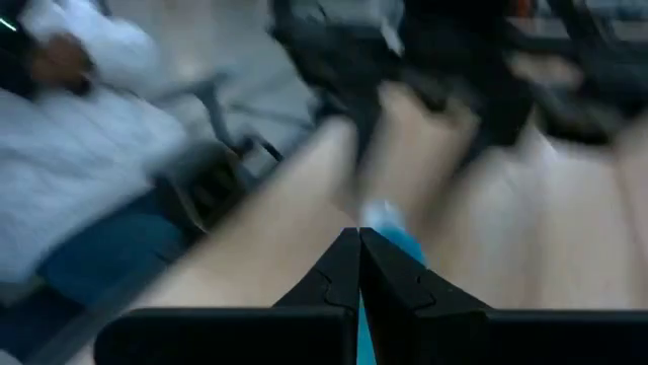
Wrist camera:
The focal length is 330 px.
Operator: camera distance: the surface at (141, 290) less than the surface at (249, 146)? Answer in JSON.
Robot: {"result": true}
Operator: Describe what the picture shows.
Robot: A blurry view past a black gripper shows a light wood-colored surface with a bright blue object near the gripper, dark equipment at the top, and someone in a white top on the left.
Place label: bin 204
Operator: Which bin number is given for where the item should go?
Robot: Bin 204
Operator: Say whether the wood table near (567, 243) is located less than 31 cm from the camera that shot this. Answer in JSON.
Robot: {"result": true}
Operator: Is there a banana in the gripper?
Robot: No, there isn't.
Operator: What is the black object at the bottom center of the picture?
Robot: It is the black gripper of the robot or hand-held tool.
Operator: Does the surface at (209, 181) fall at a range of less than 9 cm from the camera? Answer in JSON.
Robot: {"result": false}
